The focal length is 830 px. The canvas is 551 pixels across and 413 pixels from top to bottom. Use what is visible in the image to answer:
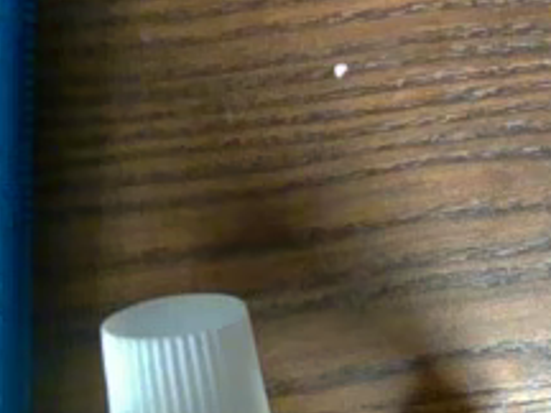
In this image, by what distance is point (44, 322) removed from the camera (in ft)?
0.33

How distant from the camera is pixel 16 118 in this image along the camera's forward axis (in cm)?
9.0

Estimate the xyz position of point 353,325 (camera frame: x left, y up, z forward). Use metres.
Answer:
(-0.010, -0.015, 0.102)

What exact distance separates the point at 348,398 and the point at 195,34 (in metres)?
0.05

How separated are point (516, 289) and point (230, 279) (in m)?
0.04

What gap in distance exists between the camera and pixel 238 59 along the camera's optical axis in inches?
3.88

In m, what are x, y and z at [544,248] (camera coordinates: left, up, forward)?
(-0.034, -0.005, 0.102)

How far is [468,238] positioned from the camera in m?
0.10

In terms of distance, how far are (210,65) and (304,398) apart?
0.04 m

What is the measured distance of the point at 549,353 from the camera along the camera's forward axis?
0.10m

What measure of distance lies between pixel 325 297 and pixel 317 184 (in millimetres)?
14

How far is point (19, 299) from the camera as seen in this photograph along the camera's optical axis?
0.09 metres

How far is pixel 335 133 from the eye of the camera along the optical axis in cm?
10.0

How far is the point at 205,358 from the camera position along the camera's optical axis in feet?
0.29

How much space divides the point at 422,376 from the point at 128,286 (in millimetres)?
38

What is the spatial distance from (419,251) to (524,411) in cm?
2.6

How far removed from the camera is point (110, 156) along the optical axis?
99 mm

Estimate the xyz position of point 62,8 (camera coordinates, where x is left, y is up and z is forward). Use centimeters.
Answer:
(2.4, 2.2, 9.7)
